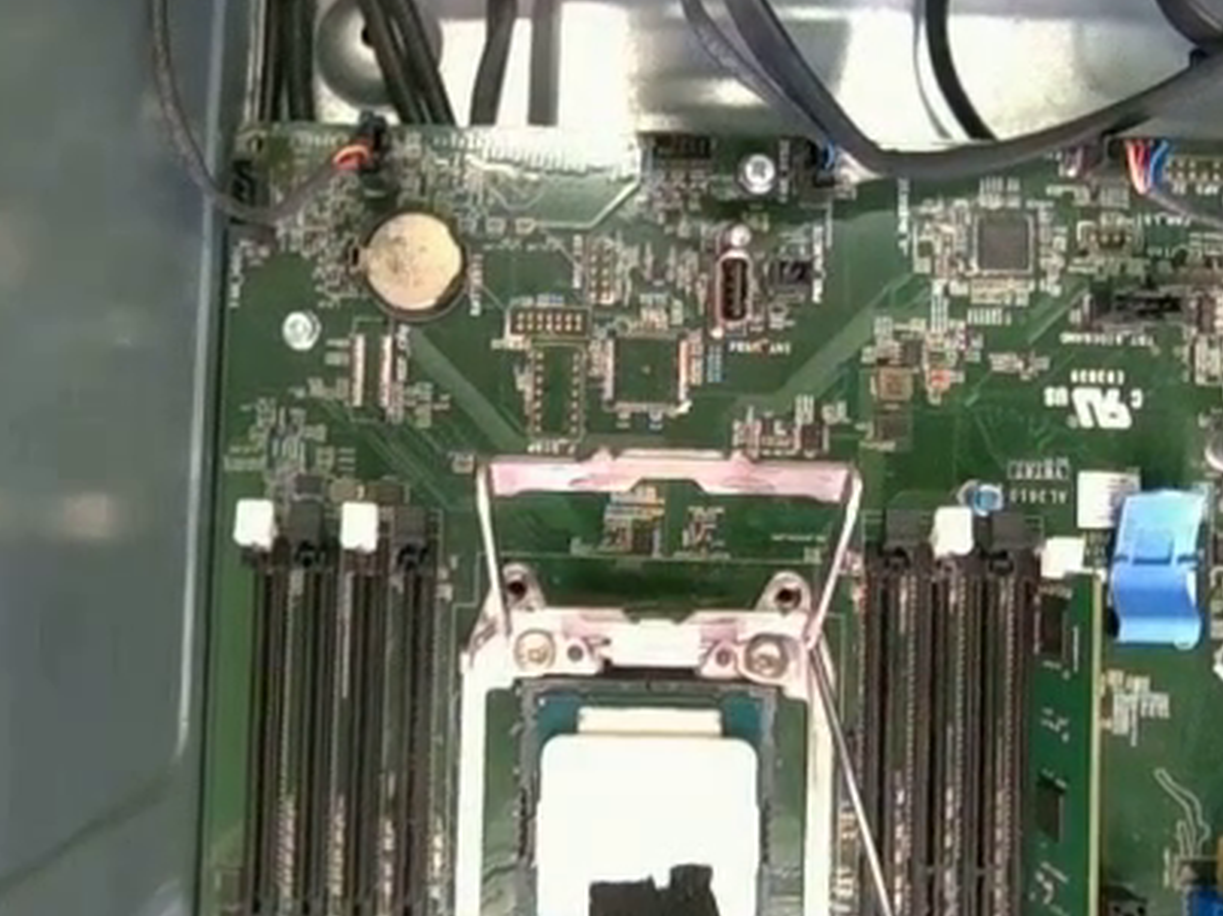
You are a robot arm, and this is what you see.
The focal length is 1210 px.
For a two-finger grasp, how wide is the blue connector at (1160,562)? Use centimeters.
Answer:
About 1.8 cm across.
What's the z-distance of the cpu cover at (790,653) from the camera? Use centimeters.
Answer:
Roughly 24.1 cm.
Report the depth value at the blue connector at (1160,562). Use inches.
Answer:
It's 9.6 in away.
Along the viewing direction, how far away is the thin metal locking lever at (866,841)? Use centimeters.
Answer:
Close to 23.5 cm.
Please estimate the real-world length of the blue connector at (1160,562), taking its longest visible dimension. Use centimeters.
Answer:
About 3.1 cm.
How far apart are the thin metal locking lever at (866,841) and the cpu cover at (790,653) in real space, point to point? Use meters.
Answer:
Around 0.039 m, point to point.
